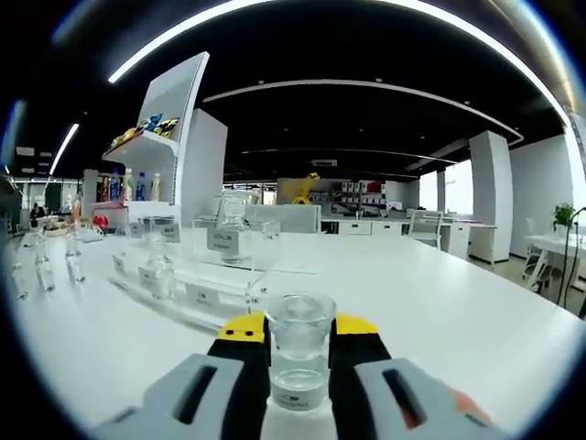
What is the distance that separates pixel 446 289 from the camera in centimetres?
27.6

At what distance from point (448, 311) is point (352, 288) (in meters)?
0.18

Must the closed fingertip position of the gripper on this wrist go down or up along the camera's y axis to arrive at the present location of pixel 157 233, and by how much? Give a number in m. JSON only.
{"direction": "up", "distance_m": 0.035}

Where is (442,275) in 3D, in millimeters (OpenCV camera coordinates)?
(325, 125, 345)

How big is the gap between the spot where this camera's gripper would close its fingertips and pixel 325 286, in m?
0.23

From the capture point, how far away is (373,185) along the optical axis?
507.9cm

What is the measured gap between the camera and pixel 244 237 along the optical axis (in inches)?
9.38

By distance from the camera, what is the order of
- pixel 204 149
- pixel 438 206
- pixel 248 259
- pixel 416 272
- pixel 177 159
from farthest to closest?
pixel 438 206 → pixel 204 149 → pixel 177 159 → pixel 416 272 → pixel 248 259

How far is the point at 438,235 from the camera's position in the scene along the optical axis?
203.1cm

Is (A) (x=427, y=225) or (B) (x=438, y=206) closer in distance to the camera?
(A) (x=427, y=225)

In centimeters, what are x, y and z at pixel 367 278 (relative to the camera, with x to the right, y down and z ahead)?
(13.9, 12.0, 37.7)

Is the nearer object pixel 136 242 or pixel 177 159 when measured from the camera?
pixel 136 242

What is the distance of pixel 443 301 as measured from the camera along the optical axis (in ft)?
0.77

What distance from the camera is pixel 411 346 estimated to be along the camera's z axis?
0.15 metres

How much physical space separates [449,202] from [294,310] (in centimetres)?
553.1

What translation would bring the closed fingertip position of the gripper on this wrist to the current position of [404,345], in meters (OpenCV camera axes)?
(0.100, 0.079, 0.029)

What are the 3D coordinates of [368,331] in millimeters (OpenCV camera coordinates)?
(33, 55, 80)

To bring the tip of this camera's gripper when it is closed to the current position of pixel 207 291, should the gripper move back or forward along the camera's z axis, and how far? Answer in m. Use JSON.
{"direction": "forward", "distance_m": 0.063}

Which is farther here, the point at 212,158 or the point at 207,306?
the point at 212,158

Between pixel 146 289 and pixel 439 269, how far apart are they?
0.62m

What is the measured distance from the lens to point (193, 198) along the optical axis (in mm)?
2718

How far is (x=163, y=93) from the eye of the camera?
0.98 meters

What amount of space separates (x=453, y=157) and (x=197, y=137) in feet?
19.03

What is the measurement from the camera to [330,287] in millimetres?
334

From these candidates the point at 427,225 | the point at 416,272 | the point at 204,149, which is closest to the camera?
the point at 416,272

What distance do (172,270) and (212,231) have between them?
8.6cm

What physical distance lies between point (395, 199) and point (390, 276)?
533.4 cm
